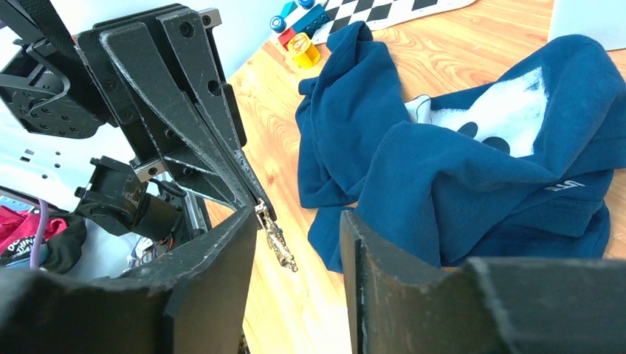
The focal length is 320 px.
**Question:** How far is the fingertip position from the cloth near (475,167)? Answer in mm. No need to be exact.
**Answer:** Approx. 108mm.

